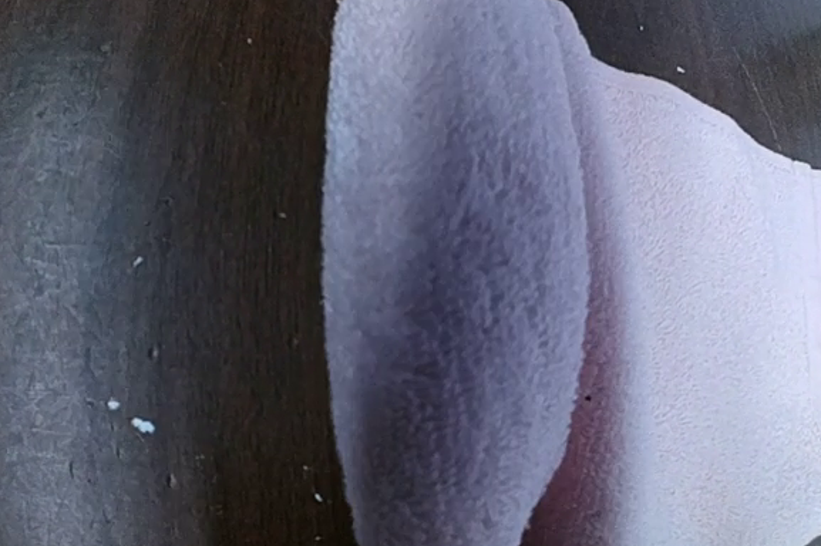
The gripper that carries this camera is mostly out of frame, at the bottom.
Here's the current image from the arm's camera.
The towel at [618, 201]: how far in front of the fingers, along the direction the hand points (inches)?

2.2 in

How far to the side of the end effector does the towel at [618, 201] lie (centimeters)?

right 4.9 cm

